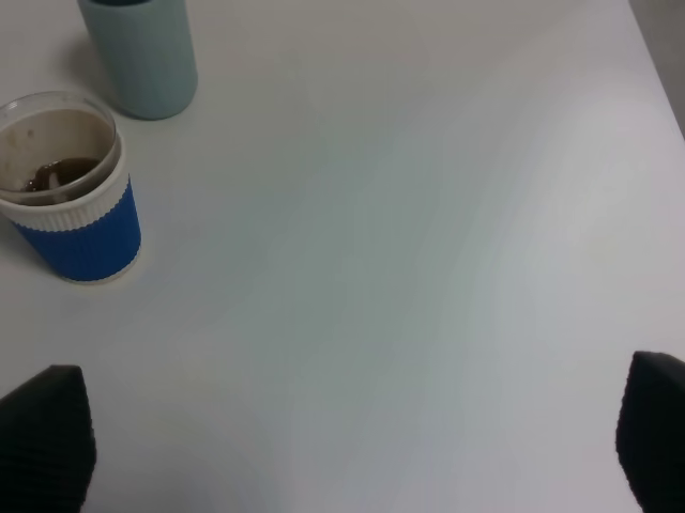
three-part end effector move to the tall teal cup: 12 cm to the left; 5 cm up; 32 cm forward
